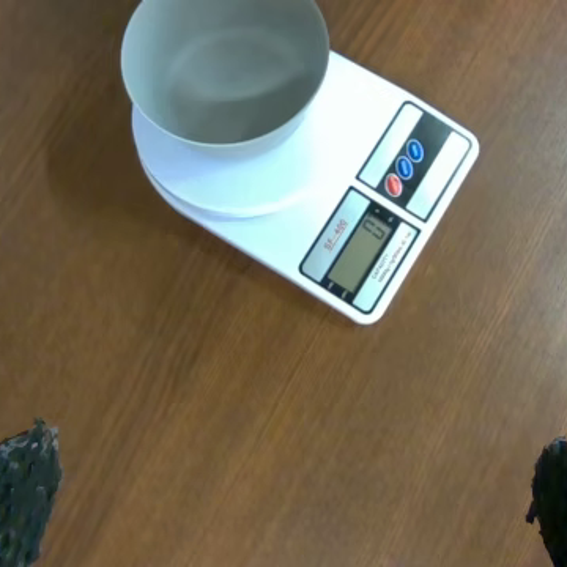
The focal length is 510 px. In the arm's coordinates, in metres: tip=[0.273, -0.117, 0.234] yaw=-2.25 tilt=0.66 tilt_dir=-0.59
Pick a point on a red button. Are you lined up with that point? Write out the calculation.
Red button: at (392, 183)
Where the gripper would land, going straight down: (327, 412)
Offset right in the image ~ 0.044 m
Offset up in the image ~ 0.150 m
Image right, in the arm's axes = (cos(yaw), sin(yaw)) = (cos(-2.25), sin(-2.25)) = (-0.628, -0.778)
Image up, in the arm's axes = (-sin(yaw), cos(yaw)) = (0.778, -0.628)
Move = offset right * image right + offset up * image up = 0.044 * (-0.628, -0.778) + 0.150 * (0.778, -0.628) = (0.089, -0.128) m
Goal = tip + move = (0.273, -0.117) + (0.089, -0.128) = (0.362, -0.245) m
Distance to move = sqrt(0.089**2 + (-0.128)**2) = 0.156 m
Lined up (within 0.02 m)? 0.156 >= 0.02, so no
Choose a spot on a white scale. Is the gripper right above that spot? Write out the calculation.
White scale: at (326, 205)
Where the gripper would land, going straight down: (327, 412)
Offset right in the image ~ 0.000 m
Offset up in the image ~ 0.134 m
Image right, in the arm's axes = (cos(yaw), sin(yaw)) = (cos(-2.25), sin(-2.25)) = (-0.628, -0.778)
Image up, in the arm's axes = (-sin(yaw), cos(yaw)) = (0.778, -0.628)
Move = offset right * image right + offset up * image up = 0.000 * (-0.628, -0.778) + 0.134 * (0.778, -0.628) = (0.104, -0.084) m
Goal = tip + move = (0.273, -0.117) + (0.104, -0.084) = (0.377, -0.201) m
Distance to move = sqrt(0.104**2 + (-0.084)**2) = 0.134 m
Lined up (within 0.02 m)? 0.134 >= 0.02, so no
